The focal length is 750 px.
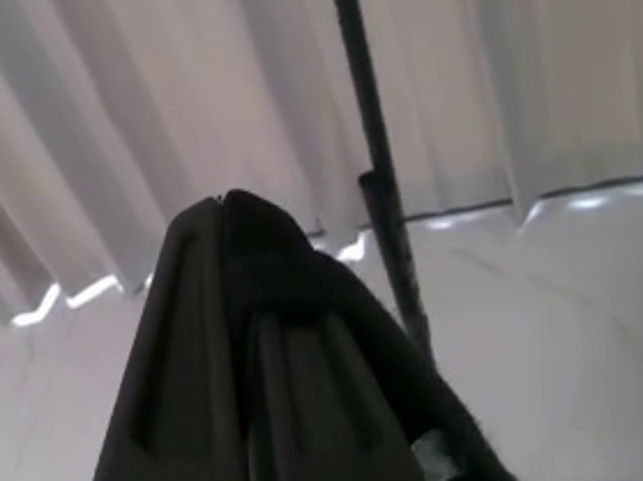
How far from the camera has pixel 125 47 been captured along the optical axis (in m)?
1.358

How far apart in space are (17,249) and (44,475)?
571 millimetres

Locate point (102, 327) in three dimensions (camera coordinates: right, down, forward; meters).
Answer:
(-0.519, 0.209, 1.716)

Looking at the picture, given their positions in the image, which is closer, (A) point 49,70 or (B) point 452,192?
(A) point 49,70

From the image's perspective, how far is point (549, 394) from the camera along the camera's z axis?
1.404 metres

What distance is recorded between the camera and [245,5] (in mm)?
1320

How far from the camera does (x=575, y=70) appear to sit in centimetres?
148.3

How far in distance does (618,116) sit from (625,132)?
0.155ft

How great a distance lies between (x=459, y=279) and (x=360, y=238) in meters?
0.241

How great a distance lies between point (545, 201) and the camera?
1685 mm

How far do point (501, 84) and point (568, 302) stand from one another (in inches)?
16.70

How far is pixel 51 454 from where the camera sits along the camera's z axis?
1.507 m

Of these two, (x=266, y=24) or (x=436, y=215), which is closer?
(x=266, y=24)

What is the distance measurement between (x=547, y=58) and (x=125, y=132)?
0.800m

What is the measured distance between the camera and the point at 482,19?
137.9 centimetres

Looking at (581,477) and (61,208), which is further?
(61,208)

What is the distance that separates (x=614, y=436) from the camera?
4.369 feet

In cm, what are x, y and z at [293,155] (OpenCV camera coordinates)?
(-6.5, -17.6, 157.9)

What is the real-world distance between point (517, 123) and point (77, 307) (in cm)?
105.9

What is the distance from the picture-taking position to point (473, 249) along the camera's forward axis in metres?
1.644

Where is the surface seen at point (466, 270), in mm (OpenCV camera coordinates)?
(279, 61, 1614)
